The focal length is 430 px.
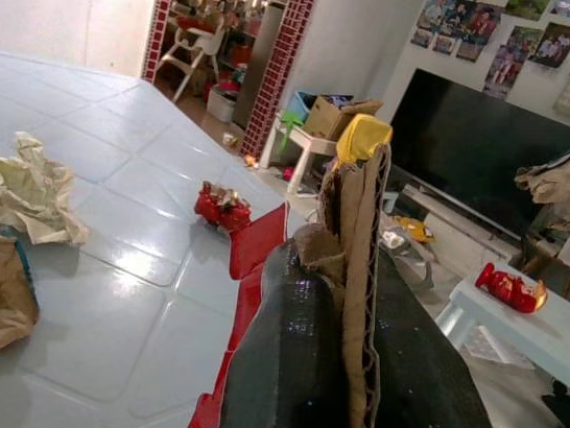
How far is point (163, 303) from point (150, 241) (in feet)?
0.28

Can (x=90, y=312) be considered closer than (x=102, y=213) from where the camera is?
Yes

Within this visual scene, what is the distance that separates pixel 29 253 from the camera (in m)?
0.31

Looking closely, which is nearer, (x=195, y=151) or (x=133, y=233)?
(x=133, y=233)

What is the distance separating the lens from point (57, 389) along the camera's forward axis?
0.23 meters

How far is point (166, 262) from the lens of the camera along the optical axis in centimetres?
36.6

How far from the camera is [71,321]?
0.27 metres

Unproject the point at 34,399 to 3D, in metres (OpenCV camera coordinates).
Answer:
(-0.128, 0.095, 0.219)

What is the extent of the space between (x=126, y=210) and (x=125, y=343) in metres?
0.18

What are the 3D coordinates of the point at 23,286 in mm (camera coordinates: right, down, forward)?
(-155, 43, 255)

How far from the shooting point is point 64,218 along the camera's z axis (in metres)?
0.32

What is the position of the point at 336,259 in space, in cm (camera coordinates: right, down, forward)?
(1.0, 0.9, 8.2)

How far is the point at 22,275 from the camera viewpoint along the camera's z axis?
0.26 m

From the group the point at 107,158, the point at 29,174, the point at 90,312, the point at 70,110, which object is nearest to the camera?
the point at 90,312

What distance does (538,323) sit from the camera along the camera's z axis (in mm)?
1155

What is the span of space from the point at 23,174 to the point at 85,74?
550 millimetres

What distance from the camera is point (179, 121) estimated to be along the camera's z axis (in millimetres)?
765

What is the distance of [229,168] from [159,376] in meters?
0.42

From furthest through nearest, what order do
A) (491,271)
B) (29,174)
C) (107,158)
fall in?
(491,271) → (107,158) → (29,174)

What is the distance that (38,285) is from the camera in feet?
0.95

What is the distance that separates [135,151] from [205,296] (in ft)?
1.00

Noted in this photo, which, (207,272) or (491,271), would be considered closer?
(207,272)

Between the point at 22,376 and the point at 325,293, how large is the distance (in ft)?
0.74
